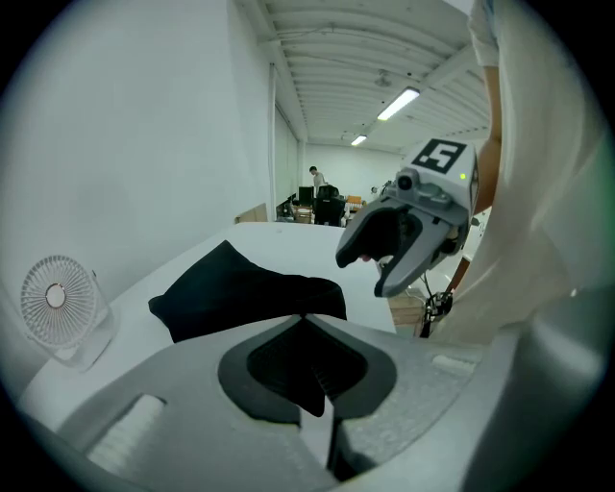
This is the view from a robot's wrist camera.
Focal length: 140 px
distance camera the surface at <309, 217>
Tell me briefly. The surface at <309, 217> is at a depth of 272.1 centimeters.
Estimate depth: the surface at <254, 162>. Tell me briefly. Measured from the camera, the surface at <254, 162> is 115.3 centimeters away.
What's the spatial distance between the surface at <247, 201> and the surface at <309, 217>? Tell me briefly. Straight-line distance, the surface at <247, 201> to the surface at <309, 217>: 170.9 centimeters.
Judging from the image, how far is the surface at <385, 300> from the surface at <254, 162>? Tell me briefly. The surface at <385, 300> and the surface at <254, 162> sit about 137.0 centimeters from each other.
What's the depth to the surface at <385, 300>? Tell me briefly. From the viewpoint of this photo, the surface at <385, 300> is 25.5 centimeters away.
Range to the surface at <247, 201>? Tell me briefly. Measured from the camera, the surface at <247, 201> is 111.5 centimeters away.
